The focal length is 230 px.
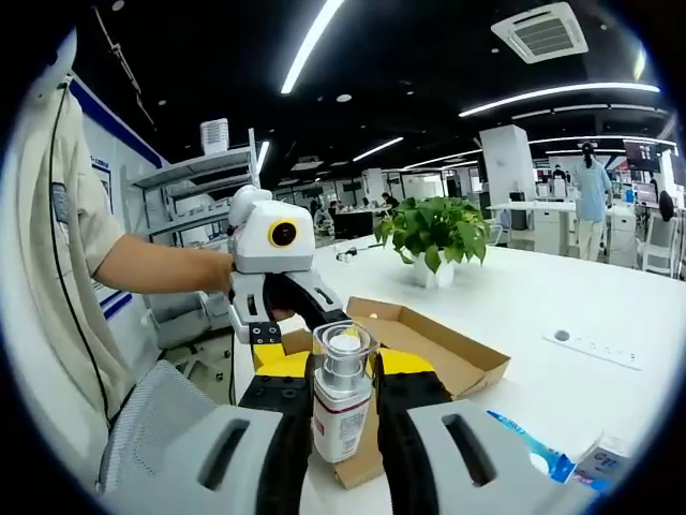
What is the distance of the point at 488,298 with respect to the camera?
0.533 m

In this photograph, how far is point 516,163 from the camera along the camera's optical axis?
3751 mm

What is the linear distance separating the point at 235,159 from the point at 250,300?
244.1 centimetres

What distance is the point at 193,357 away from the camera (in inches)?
59.52

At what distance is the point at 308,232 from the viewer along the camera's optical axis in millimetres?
203

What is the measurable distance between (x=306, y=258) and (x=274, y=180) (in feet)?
20.886

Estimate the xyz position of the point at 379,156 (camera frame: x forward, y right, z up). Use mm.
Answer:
(5690, 970, 2637)

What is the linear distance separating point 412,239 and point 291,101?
3066 mm

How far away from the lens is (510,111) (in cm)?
312.0

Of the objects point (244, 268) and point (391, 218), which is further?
point (391, 218)

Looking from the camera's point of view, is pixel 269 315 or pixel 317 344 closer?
pixel 317 344

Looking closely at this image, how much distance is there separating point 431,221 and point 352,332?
0.536 m

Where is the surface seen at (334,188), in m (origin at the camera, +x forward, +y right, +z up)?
(5.833, -0.244, 1.726)

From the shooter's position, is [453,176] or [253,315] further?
[453,176]

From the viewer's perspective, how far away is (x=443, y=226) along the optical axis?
59.4 centimetres

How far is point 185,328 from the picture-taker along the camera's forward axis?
54.90 inches

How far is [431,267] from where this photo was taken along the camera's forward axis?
1.888 ft
